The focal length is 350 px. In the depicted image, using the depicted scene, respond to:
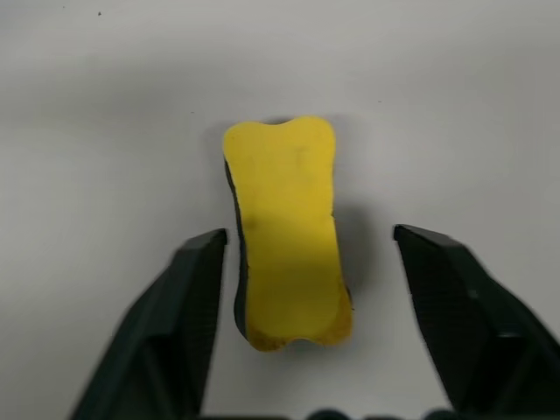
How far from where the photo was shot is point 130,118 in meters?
0.130

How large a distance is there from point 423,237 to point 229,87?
0.294 ft

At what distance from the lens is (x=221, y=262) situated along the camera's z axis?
0.101 meters

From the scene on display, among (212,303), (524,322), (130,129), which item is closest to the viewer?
(524,322)

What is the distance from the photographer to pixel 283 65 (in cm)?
13.4

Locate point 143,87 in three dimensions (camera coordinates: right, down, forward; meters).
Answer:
(-0.051, -0.047, 0.133)

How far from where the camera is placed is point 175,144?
5.03 inches

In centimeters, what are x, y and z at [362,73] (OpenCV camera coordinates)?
(3.4, -5.3, 13.4)

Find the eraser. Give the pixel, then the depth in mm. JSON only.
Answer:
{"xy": [285, 236], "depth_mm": 103}

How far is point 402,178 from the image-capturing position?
0.123 m

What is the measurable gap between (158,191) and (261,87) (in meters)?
0.055

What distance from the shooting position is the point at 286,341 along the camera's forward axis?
97 millimetres

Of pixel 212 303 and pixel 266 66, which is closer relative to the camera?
pixel 212 303

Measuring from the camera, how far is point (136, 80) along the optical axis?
133 mm

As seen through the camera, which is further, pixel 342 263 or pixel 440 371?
pixel 342 263

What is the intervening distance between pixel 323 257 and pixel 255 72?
7.8 centimetres

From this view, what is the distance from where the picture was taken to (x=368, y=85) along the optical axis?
0.434ft
